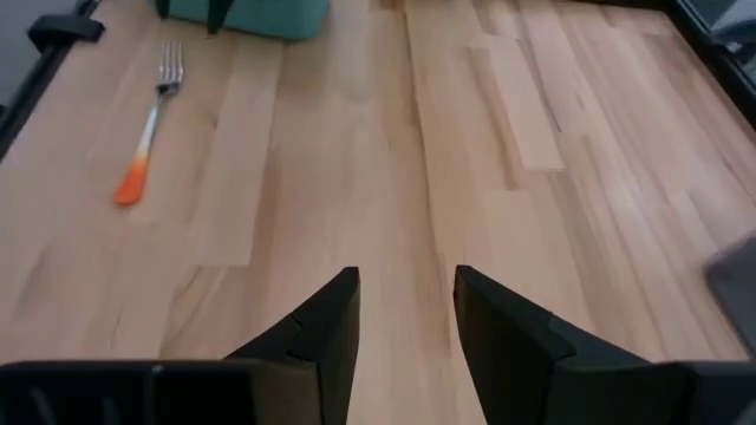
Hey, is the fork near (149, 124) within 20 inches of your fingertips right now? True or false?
True
